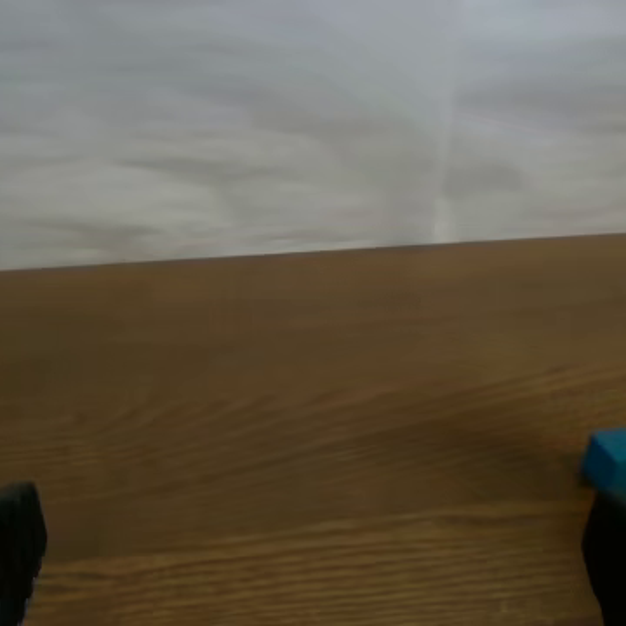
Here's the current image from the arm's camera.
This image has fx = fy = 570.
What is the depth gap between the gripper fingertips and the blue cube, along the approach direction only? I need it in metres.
Looks like 0.20 m.

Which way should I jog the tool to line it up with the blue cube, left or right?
For the blue cube, it's right.

